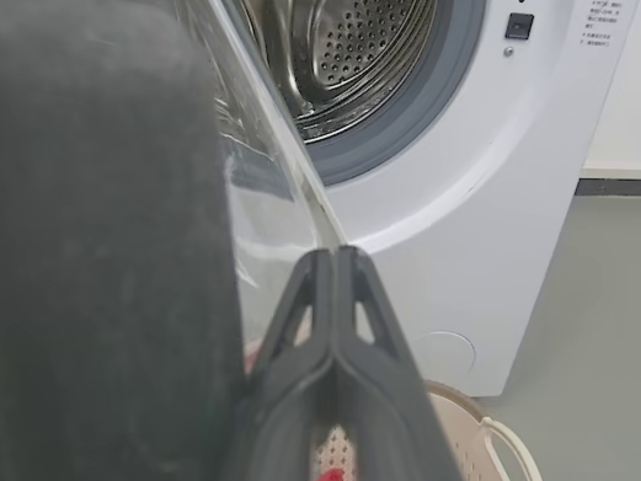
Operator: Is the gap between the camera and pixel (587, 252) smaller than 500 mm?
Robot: no
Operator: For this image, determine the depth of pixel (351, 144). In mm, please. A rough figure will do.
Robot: 575
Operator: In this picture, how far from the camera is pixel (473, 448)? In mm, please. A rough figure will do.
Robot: 569
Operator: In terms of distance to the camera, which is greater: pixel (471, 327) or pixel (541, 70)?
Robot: pixel (471, 327)
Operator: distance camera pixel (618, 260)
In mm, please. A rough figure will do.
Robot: 1115
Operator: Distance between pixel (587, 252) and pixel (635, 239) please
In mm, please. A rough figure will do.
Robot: 144
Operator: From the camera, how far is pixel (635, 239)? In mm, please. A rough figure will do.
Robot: 1183
